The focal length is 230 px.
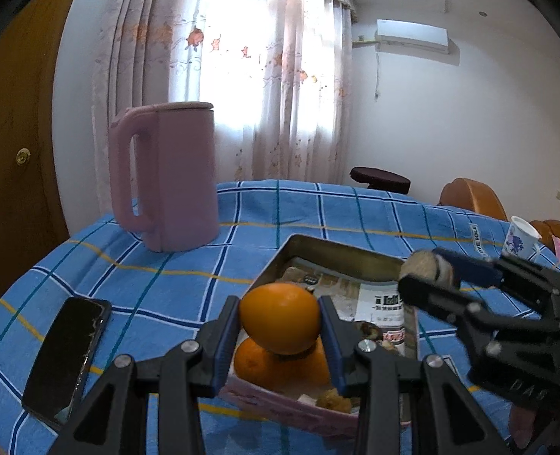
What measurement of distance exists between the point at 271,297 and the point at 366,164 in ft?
8.76

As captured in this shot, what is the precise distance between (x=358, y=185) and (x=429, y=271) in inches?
99.61

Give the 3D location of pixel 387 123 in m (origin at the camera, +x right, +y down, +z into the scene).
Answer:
(1.184, -1.170, 2.202)

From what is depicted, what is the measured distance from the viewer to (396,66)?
74.00 inches

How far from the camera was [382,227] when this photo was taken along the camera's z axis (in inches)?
16.19

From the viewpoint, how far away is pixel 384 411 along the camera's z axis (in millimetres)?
43

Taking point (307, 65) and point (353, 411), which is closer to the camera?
point (353, 411)

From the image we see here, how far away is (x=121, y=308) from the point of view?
0.652 feet

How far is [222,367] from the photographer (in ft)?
0.23

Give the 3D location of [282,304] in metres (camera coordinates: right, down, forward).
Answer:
(0.001, 0.033, 0.097)

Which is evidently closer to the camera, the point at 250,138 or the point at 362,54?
the point at 250,138

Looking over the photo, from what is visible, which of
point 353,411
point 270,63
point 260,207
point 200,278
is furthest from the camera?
point 270,63

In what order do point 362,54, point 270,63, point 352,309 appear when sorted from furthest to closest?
1. point 362,54
2. point 270,63
3. point 352,309

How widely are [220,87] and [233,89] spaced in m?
0.10

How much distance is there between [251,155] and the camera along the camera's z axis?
1.32m

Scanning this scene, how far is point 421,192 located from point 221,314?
269.4 cm

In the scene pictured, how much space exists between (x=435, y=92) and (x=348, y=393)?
2.81 m

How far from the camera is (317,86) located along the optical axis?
171.4cm

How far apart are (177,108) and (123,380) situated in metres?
0.29

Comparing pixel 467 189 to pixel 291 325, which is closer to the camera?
pixel 291 325

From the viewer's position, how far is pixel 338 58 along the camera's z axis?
5.889 feet

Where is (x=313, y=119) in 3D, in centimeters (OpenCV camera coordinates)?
(28.4, -93.2, 183.6)

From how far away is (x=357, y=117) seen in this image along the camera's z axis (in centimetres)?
233.1
